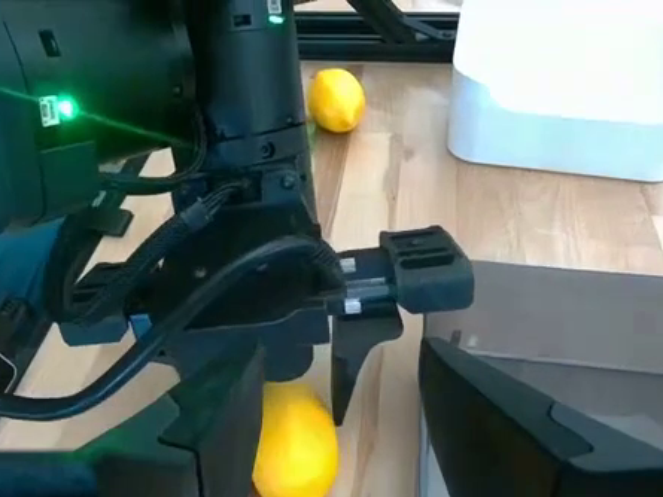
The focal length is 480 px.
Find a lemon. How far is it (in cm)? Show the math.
Location: (337, 95)
Edges: (336, 69), (336, 131)
Size in pixels = 131 - 69 = 62 px
True size ≈ 5.6 cm
Depth = focal length * true size / size in pixels = 480 * 5.6 / 62 = 43.4 cm
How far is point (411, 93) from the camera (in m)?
0.486
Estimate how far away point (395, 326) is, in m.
0.212
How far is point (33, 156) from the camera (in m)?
0.124
